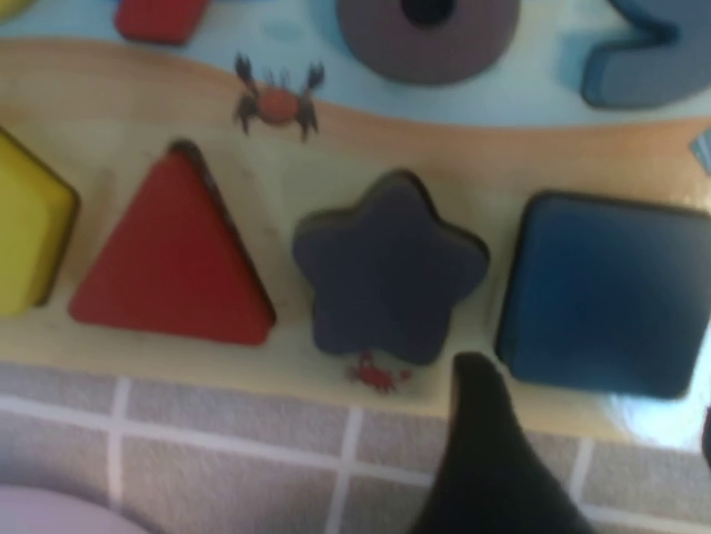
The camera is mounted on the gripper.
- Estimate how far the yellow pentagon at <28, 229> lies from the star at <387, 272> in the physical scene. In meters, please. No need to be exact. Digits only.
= 0.06
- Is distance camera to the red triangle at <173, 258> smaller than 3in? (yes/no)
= No.
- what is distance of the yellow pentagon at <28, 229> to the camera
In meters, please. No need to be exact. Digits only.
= 0.12
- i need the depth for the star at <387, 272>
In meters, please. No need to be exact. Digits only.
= 0.12
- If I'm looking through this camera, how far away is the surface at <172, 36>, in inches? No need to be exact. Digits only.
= 4
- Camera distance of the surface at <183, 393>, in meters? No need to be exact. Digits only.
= 0.14
